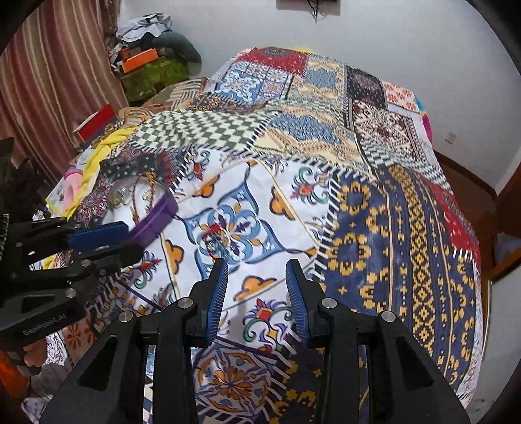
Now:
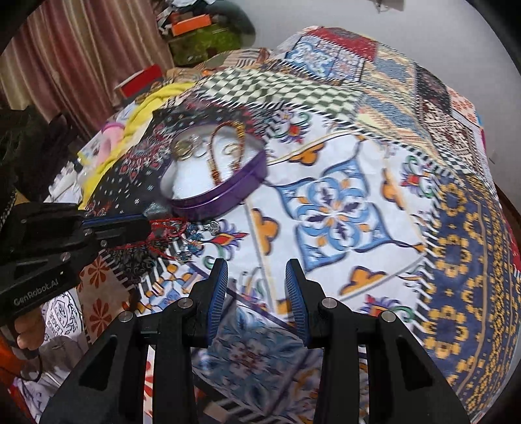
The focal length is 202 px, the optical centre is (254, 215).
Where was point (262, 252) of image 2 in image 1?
[172, 272]
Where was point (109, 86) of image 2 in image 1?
[69, 129]
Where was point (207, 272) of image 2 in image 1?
[137, 291]
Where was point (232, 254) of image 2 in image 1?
[152, 276]
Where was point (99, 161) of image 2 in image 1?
[64, 207]
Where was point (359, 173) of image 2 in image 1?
[249, 195]
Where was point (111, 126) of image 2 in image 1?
[71, 172]
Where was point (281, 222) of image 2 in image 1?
[184, 248]
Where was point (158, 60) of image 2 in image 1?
[112, 98]
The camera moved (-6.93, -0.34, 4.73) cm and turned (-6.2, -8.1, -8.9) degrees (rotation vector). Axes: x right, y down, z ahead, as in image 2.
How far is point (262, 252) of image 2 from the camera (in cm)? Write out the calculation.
Same point in image 1: (172, 272)
Lens distortion: too large to triangulate
Depth ≈ 15.7 cm
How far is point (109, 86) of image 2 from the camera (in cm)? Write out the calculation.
Same point in image 1: (69, 129)
Lens distortion: too large to triangulate
Depth ≈ 105.0 cm
